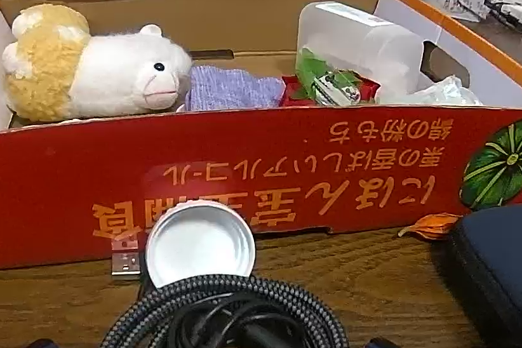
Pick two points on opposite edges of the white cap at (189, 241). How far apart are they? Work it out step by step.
Actual size ≈ 4.1 cm
Edges: (146, 247), (252, 234)
Size in pixels = √((252 - 146)² + (247 - 234)²) = 107 px
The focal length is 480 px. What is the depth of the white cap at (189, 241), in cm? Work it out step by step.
Distance from the camera = focal length × actual size / size in pixels = 480 × 4.1 / 107 = 18.4 cm
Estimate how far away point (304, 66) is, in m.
0.271
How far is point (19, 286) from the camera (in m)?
0.199
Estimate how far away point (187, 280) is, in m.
0.173
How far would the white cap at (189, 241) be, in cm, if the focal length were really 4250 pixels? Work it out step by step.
Distance from the camera = focal length × actual size / size in pixels = 4250 × 4.1 / 107 = 162.9 cm
